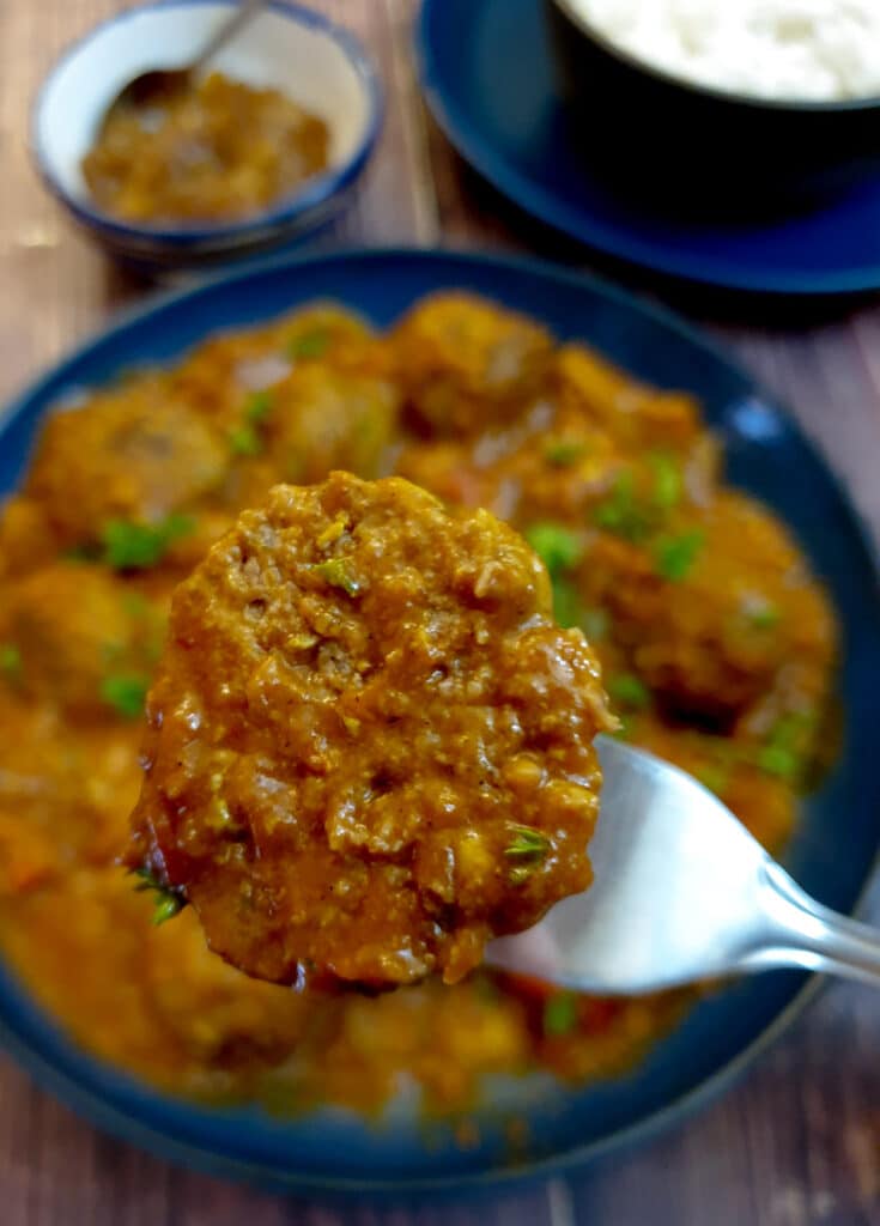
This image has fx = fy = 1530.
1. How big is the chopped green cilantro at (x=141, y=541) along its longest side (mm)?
25 millimeters
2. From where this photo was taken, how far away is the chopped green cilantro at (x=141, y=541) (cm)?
38.5 centimeters
